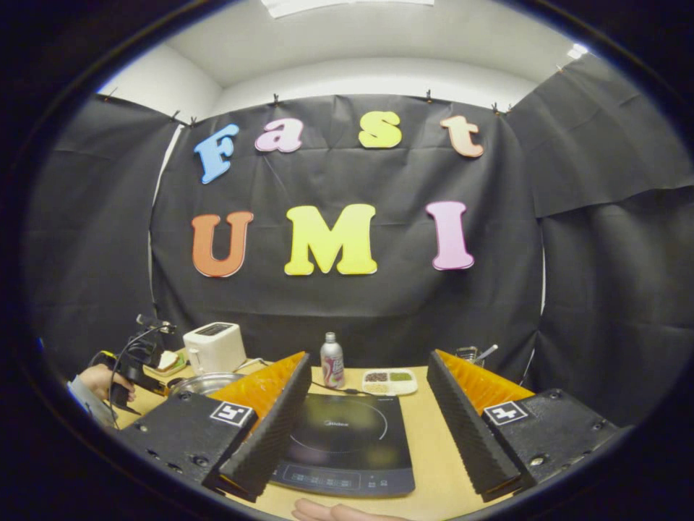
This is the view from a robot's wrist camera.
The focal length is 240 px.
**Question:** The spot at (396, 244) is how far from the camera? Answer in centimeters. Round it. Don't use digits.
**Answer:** eighty-nine centimetres

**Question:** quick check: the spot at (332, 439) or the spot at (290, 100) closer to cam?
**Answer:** the spot at (332, 439)

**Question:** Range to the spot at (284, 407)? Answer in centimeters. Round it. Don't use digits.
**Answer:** nine centimetres

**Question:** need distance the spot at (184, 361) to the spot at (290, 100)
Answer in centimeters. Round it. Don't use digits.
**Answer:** one hundred forty-eight centimetres

